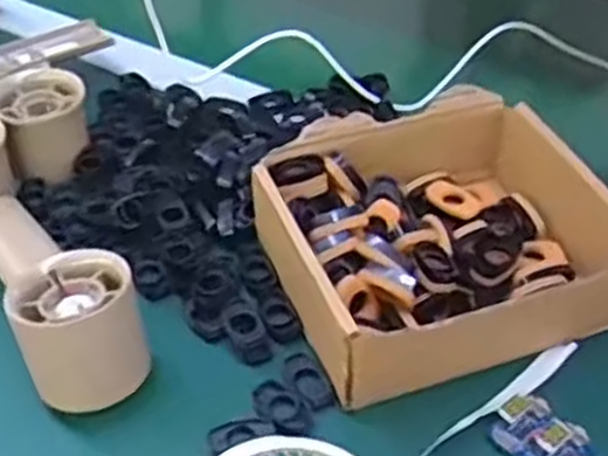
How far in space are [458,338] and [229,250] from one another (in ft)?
0.513

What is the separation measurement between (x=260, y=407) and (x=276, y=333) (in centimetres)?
4.7

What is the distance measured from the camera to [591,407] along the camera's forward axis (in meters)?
0.416

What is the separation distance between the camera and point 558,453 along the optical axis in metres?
0.400

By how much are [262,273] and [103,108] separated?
0.195 meters

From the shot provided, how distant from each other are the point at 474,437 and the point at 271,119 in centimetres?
26.6

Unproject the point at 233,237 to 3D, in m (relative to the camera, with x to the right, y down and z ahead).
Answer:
(-0.041, 0.006, 0.510)

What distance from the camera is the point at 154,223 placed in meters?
0.505

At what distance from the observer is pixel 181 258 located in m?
0.482

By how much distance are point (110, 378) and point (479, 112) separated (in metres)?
0.267

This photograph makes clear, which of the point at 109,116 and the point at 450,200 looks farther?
the point at 109,116

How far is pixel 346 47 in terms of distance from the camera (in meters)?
1.373

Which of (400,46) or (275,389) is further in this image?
(400,46)

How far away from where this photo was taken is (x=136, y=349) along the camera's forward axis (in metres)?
0.424

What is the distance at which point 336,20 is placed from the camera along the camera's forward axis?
53.59 inches

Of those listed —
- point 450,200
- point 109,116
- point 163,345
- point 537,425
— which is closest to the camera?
point 537,425

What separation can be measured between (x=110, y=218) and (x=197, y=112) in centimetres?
11.2

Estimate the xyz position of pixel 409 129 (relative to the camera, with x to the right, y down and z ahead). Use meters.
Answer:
(0.061, -0.057, 0.506)

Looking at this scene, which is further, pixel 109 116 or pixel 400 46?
pixel 400 46

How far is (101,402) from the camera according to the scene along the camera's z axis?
0.419 metres

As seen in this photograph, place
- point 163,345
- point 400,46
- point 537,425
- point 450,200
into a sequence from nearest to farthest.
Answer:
point 537,425 → point 163,345 → point 450,200 → point 400,46

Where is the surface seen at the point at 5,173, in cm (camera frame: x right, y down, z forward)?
(-17.5, -3.2, 51.7)

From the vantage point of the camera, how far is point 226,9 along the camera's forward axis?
4.803 ft
